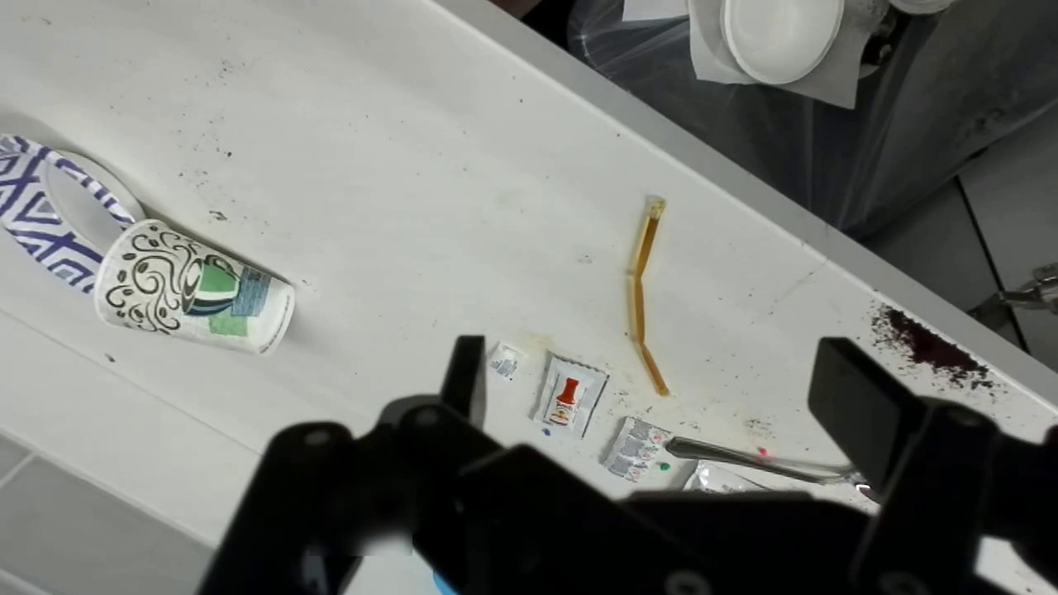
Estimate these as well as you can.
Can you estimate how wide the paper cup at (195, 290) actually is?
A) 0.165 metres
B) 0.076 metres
B
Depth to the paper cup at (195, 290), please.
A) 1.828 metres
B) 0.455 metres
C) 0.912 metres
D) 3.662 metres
B
